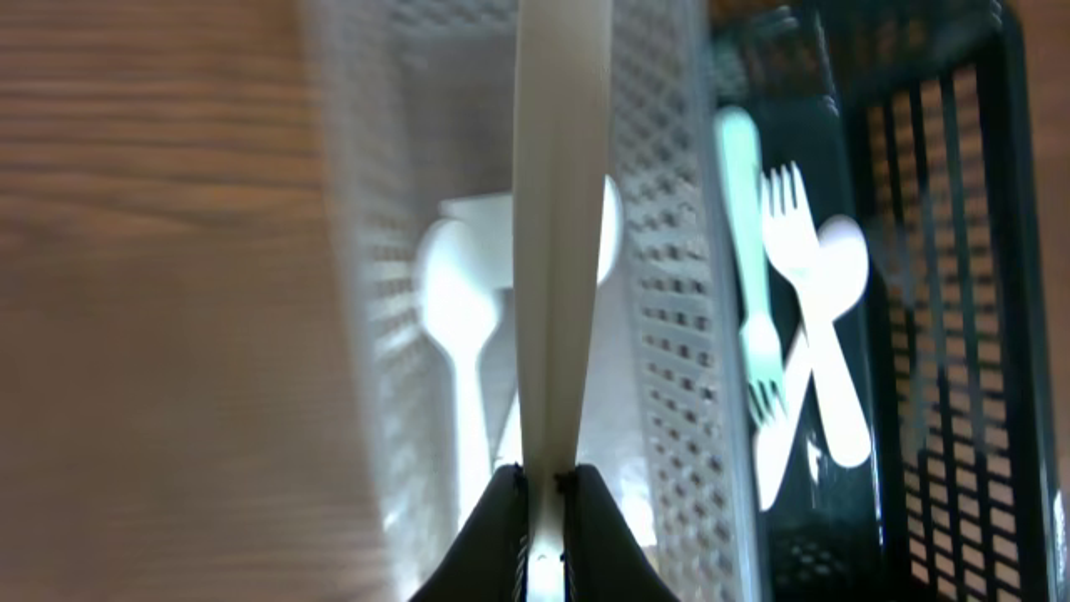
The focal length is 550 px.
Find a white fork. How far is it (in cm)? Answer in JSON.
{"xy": [789, 234], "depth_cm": 27.0}
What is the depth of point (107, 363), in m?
0.252
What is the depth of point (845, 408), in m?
0.286
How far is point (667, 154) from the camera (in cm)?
21.1
